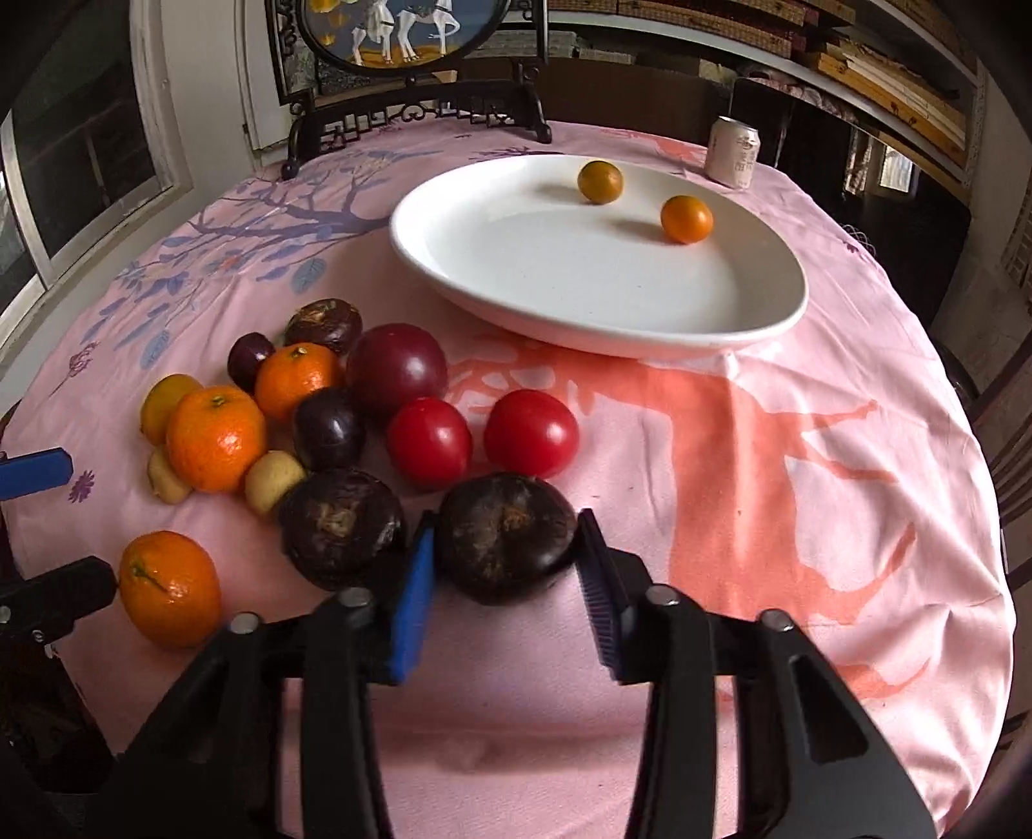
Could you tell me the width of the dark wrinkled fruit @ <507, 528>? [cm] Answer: Approximately 3.8 centimeters.
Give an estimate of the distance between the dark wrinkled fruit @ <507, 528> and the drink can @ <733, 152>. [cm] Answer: ~50.0 centimeters
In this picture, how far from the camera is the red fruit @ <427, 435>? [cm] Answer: It's roughly 11.8 centimeters from the lens.
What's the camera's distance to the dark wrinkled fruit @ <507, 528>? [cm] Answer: Depth: 10.5 centimeters.
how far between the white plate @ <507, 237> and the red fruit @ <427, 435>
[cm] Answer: Best guess: 17.2 centimeters.
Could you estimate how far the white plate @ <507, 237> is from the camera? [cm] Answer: 23.6 centimeters from the camera.
